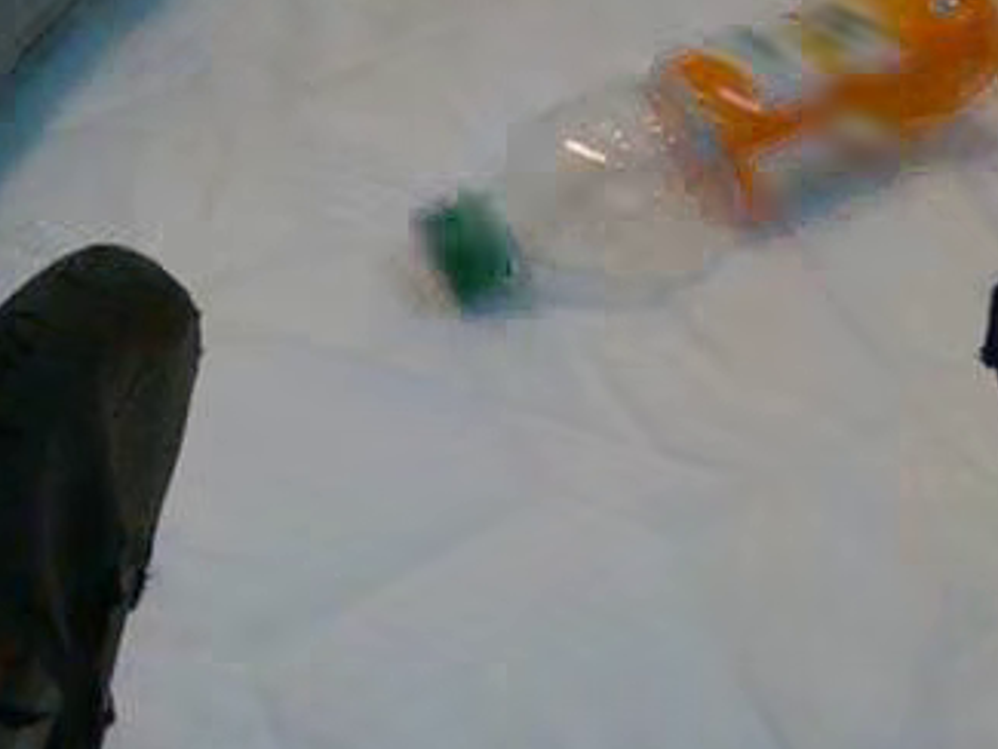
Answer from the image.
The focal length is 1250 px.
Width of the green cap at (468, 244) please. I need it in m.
0.023
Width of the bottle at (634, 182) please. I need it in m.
0.061
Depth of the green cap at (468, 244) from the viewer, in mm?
353
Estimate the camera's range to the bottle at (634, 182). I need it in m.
0.396
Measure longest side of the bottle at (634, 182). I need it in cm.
17.9
